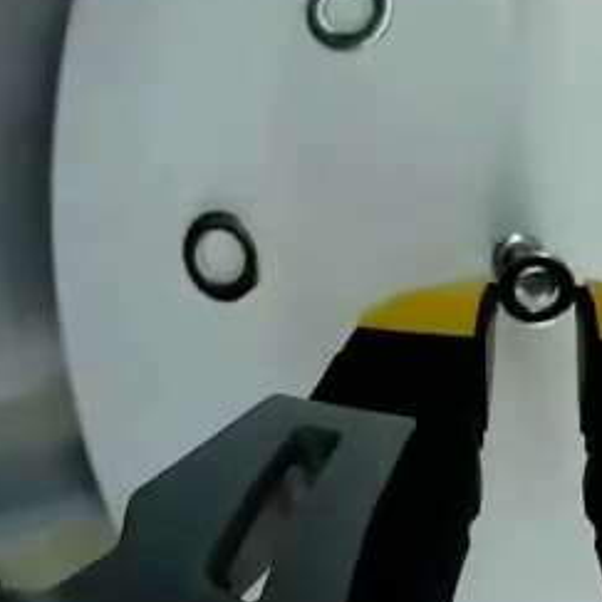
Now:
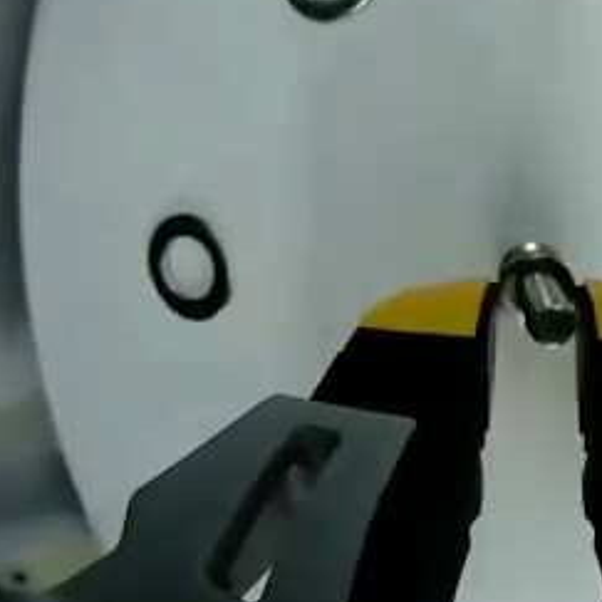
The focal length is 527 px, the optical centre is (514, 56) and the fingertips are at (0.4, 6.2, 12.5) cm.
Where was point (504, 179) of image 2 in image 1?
[498, 191]
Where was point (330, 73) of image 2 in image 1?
[346, 94]
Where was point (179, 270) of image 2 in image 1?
[212, 259]
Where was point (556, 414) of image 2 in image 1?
[556, 413]
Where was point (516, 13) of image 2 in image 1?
[504, 48]
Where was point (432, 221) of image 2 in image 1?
[433, 221]
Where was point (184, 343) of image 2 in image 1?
[214, 323]
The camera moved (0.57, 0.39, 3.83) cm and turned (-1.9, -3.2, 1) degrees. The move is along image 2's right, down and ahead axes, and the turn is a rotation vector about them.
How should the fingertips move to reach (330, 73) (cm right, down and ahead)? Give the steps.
Same point in image 1: (346, 94)
Lens distortion: small
With the camera's turn undone = (346, 94) rotated by (1.9, 3.2, -1) degrees = (379, 79)
Parallax in x = 379 - 330 = 49 px
Pixels from centre = 379 - 514 = -135 px
Depth = (focal length * move right - pixels from centre * move ahead) / parallax = (527 * 0.57 - (-135) * 3.83) / 49 = (300.39 - (-517.05)) / 49 = 817.44 / 49 = 16.7 cm
Right of the camera: about -6.1 cm
Down from the camera: about 0.6 cm
Offset = (right, down, depth) - fingertips = (-6.1, 0.6, 16.7) - (0.4, 6.2, 12.5) = (-6.5, -5.6, 4.2) cm
Would closing now pinch that exact spot? no
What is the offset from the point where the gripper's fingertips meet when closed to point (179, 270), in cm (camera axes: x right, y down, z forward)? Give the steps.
Same point in image 1: (212, 259)
Lens distortion: too large to triangulate
Depth: about 14.0 cm
Right of the camera: about -11.3 cm
Down from the camera: about 7.2 cm
Offset = (right, down, depth) - fingertips = (-11.3, 7.2, 14.0) - (0.4, 6.2, 12.5) = (-11.7, 1.0, 1.5) cm
Would closing now pinch that exact spot? no
